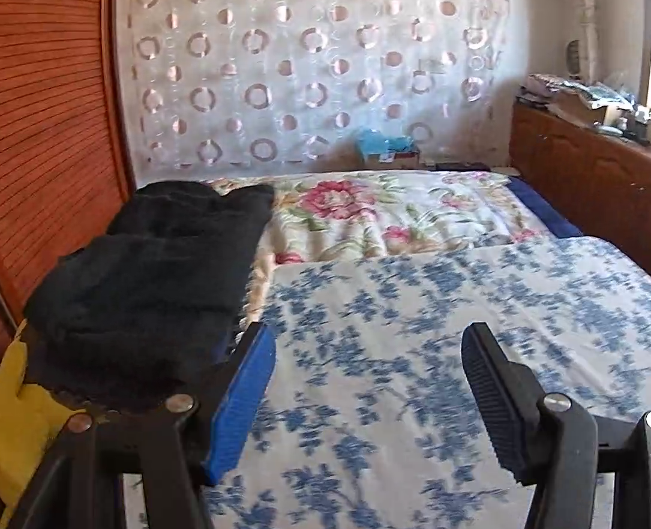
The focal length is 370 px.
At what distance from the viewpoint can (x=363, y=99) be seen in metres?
1.941

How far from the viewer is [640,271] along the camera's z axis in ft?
1.225

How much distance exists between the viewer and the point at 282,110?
193.5 centimetres

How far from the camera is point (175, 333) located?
250 mm

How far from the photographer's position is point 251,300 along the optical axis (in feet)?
1.184

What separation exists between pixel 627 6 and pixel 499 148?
4.221 feet

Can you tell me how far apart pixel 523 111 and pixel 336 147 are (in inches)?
46.53

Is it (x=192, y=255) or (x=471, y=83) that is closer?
(x=192, y=255)

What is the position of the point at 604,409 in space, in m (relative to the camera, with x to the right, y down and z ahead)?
(0.227, 0.129, 0.226)

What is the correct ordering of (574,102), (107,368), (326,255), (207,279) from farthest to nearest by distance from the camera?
(574,102), (326,255), (207,279), (107,368)

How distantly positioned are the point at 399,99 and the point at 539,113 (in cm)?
83.2

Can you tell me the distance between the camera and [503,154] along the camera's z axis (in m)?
2.125

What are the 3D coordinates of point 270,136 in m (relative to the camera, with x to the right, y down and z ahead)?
(-0.328, -0.723, 2.007)

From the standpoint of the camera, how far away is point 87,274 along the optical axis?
279 mm

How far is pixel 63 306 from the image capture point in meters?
0.240

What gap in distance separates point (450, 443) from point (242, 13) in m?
2.093

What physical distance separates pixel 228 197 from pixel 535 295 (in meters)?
0.369

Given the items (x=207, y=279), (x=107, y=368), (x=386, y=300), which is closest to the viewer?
(x=107, y=368)

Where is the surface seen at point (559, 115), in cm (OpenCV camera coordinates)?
(125.3, -79.8, 158.1)

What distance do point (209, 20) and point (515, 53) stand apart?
183.3cm

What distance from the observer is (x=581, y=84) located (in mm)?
1493

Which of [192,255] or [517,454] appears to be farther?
[192,255]
